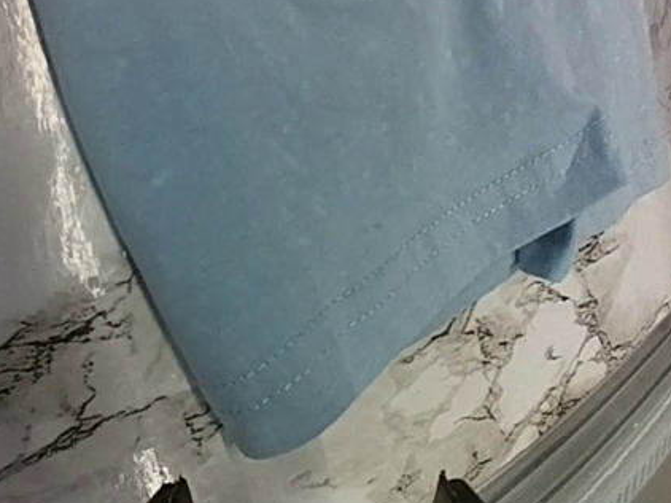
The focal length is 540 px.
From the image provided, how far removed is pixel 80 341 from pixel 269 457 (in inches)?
2.15

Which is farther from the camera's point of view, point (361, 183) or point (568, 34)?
point (568, 34)

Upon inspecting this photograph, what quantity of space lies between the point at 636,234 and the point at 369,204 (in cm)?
16.2

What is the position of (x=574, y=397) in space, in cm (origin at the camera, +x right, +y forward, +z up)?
(10.2, 20.7, -6.2)

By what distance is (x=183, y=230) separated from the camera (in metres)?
0.10

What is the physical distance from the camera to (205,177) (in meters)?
0.10

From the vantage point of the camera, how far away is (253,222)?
0.11 meters

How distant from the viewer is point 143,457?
0.11m

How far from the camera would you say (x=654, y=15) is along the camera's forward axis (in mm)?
218

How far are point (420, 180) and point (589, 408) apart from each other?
0.510ft

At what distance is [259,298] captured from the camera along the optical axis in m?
0.12

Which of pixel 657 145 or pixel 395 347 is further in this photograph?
pixel 657 145

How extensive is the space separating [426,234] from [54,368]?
0.308 ft

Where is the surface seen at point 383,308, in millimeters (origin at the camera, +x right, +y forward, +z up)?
(12, 135, -14)

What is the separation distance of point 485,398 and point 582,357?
6.4 centimetres

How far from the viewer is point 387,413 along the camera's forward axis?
0.14 metres

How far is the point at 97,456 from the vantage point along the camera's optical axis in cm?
10.1

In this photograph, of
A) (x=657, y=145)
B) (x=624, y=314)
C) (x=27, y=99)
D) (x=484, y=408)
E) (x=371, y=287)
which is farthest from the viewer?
(x=624, y=314)

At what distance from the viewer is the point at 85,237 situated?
95 millimetres

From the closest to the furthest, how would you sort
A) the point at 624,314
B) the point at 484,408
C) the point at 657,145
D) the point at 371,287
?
the point at 371,287
the point at 484,408
the point at 657,145
the point at 624,314

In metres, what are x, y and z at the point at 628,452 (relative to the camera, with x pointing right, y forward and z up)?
(0.168, 0.262, -0.115)

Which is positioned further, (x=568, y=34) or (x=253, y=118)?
(x=568, y=34)

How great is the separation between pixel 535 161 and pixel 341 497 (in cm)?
10.8
